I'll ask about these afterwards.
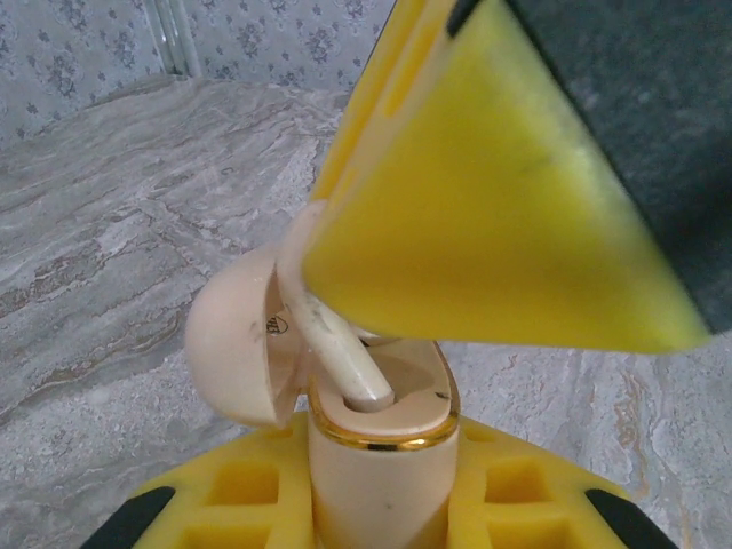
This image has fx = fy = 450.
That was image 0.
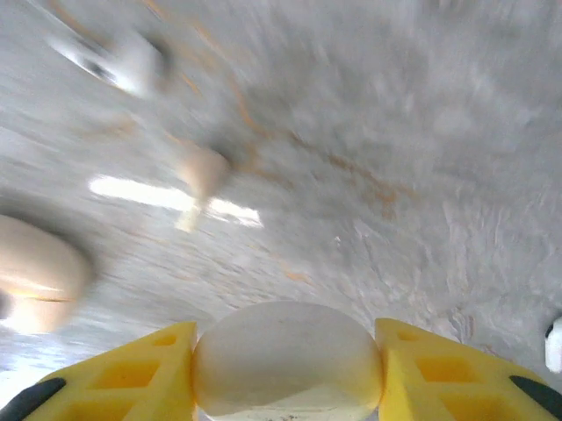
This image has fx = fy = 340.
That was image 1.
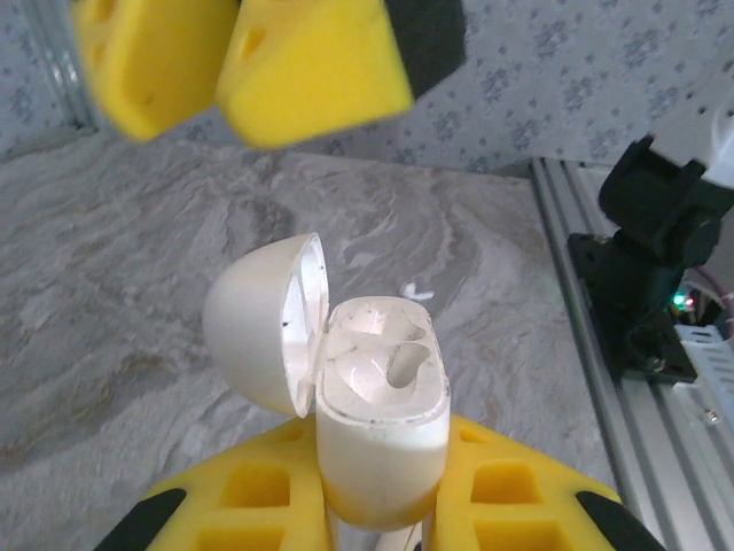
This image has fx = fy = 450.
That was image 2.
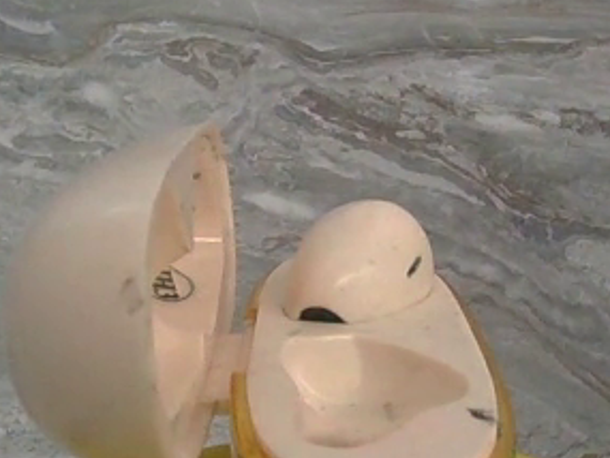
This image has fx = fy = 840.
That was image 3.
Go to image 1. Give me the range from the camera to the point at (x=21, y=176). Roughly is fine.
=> Around 0.13 m
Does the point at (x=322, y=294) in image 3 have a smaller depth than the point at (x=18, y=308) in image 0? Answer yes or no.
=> Yes
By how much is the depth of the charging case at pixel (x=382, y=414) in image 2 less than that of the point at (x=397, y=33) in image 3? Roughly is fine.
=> 0.46 m
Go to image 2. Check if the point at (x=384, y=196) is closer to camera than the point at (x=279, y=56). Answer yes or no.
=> No
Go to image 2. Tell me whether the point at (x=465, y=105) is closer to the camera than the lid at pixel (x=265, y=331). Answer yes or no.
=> No
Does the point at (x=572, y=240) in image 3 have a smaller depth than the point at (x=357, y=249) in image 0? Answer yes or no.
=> No
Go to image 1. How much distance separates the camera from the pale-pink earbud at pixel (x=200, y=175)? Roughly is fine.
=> Around 0.11 m
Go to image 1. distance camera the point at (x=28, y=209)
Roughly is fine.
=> Around 0.14 m
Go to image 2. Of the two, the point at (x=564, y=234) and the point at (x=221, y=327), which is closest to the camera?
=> The point at (x=221, y=327)
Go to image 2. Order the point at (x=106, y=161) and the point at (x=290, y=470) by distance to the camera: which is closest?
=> The point at (x=290, y=470)
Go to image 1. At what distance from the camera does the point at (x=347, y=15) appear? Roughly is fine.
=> Around 0.10 m
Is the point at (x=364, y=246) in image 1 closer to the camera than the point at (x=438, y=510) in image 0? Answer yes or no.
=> No
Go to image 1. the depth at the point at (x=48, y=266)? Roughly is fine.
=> Around 0.13 m
